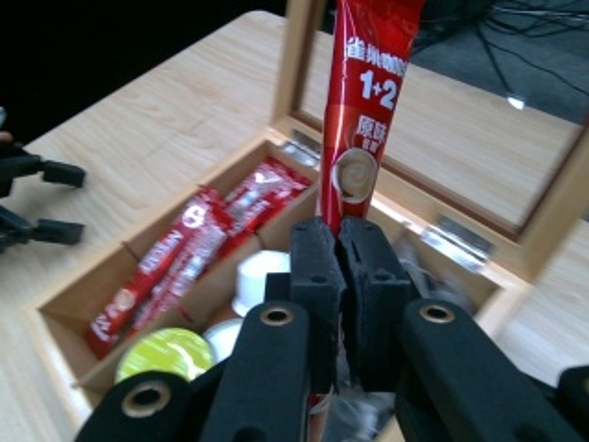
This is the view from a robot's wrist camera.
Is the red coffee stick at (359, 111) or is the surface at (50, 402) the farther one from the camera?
the surface at (50, 402)
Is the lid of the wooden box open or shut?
It is open.
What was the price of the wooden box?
The price cannot be determined from the photo.
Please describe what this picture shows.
A black gripper holds a red packet with Chinese writing above a divided wooden box that contains more red packets and small cups, on a light wood-grain table.
